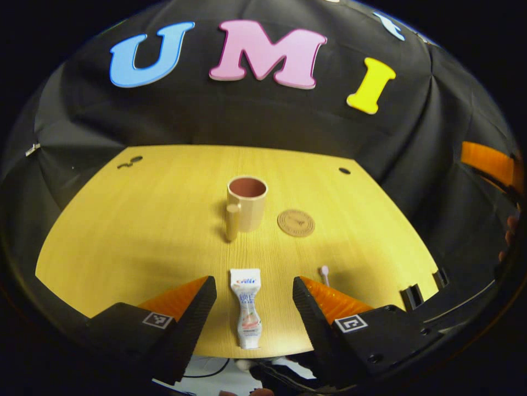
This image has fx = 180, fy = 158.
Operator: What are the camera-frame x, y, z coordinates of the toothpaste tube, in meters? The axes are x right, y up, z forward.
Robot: (-0.025, -0.140, 0.267)
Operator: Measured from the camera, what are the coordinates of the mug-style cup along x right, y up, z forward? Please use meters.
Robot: (-0.027, 0.033, 0.368)
